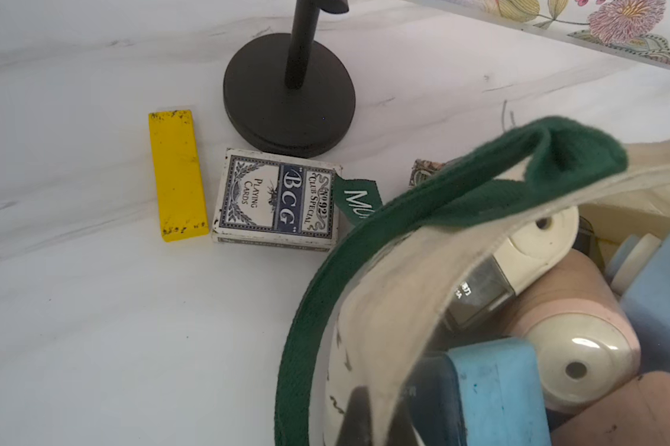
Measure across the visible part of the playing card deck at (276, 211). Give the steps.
Real size ≈ 6.4 cm
Edge pixels: (272, 244), (284, 157)
Size in pixels = √((284 − 272)² + (244 − 157)²) = 88 px
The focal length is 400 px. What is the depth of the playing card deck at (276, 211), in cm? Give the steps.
Depth = focal length × real size / size in pixels = 400 × 6.4 / 88 = 29.1 cm
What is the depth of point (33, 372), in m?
0.232
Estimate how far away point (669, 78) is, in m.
0.520
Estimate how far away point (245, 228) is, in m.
0.280
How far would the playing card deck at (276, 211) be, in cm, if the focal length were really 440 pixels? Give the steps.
Depth = focal length × real size / size in pixels = 440 × 6.4 / 88 = 32.0 cm
